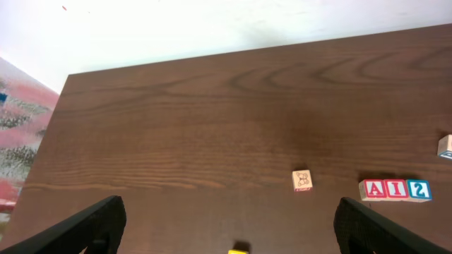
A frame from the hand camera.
Along the approach direction, how far must the gripper still advance to reach the red-white block at [372, 189]? (Unit: centimeters)
Roughly 21.9 centimetres ahead of the tips.
Left/right offset of the red-white block at [372, 189] with respect to the end effector? (Unit: centimeters)
Maybe 23.7 centimetres right.
